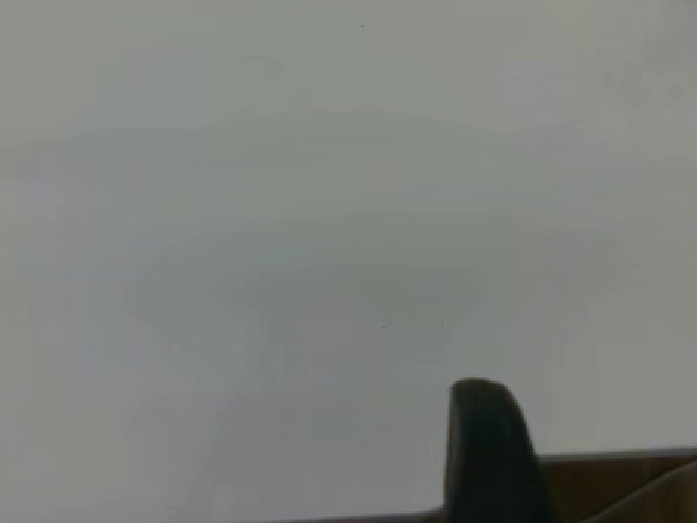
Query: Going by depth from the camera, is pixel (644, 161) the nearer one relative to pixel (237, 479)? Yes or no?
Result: no
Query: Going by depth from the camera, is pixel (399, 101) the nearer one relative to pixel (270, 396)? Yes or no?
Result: no
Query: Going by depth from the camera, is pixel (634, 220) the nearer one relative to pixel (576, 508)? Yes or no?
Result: yes
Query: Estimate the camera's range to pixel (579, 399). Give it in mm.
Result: ~467 millimeters
